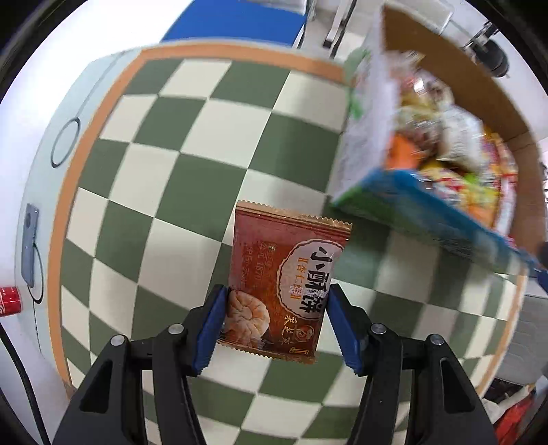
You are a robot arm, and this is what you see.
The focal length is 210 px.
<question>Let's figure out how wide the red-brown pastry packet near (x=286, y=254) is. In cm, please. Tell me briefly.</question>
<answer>Something like 5.4 cm.</answer>
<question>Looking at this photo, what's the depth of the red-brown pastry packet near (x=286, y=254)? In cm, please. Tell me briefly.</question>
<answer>I'd say 10.8 cm.</answer>
